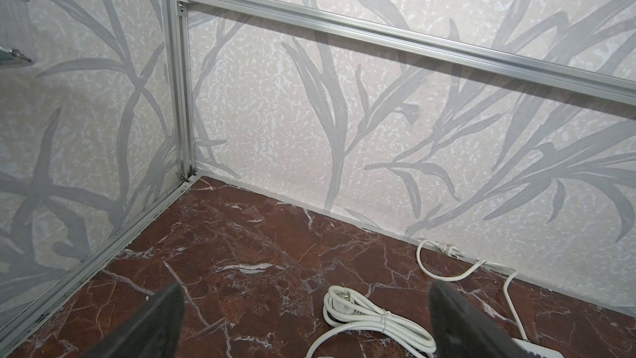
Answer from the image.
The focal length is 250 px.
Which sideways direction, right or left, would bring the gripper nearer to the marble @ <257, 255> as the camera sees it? Left
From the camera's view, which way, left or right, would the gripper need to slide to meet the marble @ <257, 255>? Left
